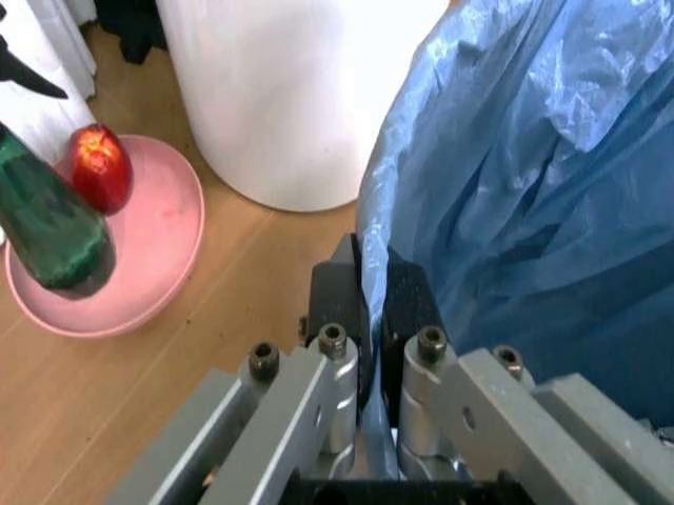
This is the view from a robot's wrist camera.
Relative to the crinkly light-blue bag located at 526,190, the green bottle located at 47,227 is further back by 11 cm.
The depth of the pink plate located at 169,221 is 44 cm.
Out of point 246,176 and point 143,403, closest to the camera is point 143,403.
A string stretched from the green bottle located at 47,227 to the crinkly light-blue bag located at 526,190 would measure 41 cm.
